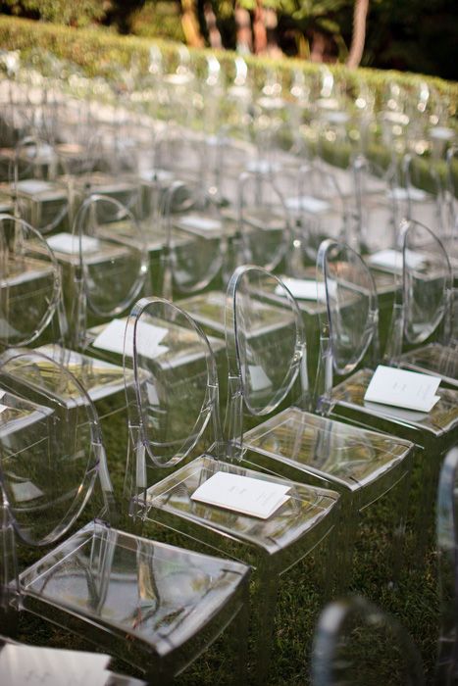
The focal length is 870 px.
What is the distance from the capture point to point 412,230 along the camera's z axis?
3914 millimetres

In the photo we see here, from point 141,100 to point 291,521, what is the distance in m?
6.53

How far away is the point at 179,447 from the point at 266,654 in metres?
0.63

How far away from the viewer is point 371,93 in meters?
8.74

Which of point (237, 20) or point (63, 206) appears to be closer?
point (63, 206)

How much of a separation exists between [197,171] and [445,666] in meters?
4.74

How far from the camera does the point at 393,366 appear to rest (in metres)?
3.34

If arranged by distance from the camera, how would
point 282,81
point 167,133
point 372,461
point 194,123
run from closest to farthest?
point 372,461
point 167,133
point 194,123
point 282,81

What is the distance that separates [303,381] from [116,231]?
4.97 ft

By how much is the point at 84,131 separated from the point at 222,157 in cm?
101

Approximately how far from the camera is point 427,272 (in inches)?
140

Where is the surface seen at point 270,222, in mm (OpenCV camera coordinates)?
(220, -642, 4660)

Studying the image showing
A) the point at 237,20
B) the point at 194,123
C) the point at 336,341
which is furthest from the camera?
the point at 237,20

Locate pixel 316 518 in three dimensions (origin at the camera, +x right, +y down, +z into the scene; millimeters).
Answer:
(233, 469, 2324)

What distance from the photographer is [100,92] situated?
7.38 meters

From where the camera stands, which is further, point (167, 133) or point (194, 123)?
point (194, 123)

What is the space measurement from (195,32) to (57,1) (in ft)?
9.32

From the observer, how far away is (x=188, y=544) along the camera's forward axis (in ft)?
8.05

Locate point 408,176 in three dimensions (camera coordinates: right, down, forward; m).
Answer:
(1.04, -0.96, 5.06)

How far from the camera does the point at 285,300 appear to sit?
9.98 ft

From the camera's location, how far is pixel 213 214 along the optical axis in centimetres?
466

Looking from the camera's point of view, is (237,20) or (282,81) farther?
(237,20)

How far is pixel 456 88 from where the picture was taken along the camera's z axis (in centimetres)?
827
